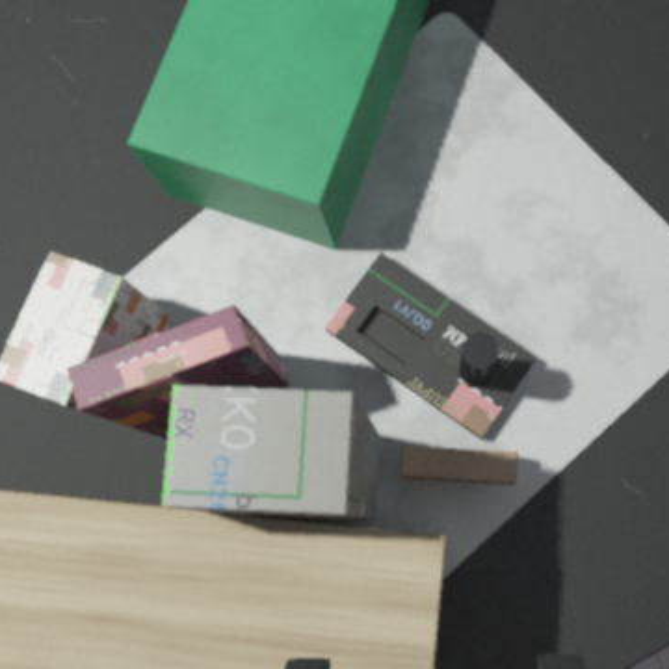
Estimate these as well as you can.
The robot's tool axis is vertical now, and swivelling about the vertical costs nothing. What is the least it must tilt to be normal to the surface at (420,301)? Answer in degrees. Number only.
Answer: 0
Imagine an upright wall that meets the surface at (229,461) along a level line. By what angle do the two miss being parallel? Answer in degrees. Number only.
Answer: 90
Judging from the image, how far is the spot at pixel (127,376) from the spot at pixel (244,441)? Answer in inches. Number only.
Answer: 3
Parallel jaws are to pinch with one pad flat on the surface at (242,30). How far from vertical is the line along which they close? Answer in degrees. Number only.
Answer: 0
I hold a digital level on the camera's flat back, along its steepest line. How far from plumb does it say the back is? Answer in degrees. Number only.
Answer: 77
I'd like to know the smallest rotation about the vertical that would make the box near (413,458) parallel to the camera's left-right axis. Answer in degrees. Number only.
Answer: 4
